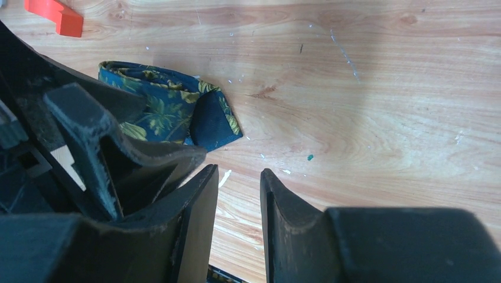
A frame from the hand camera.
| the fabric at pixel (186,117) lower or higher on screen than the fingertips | Higher. |
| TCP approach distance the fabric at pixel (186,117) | 79 mm. |
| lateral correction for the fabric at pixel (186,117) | Left. |
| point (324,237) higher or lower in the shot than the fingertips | Lower. |
